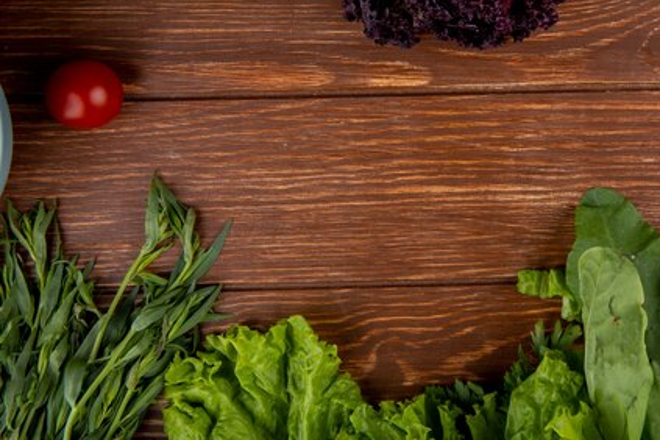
Prompt: The red tomato at pixel (85, 94) — how wide is it in reality?
Response: 36 millimetres

Prompt: Need depth of the red tomato at pixel (85, 94) from the camera.
Response: 748 millimetres

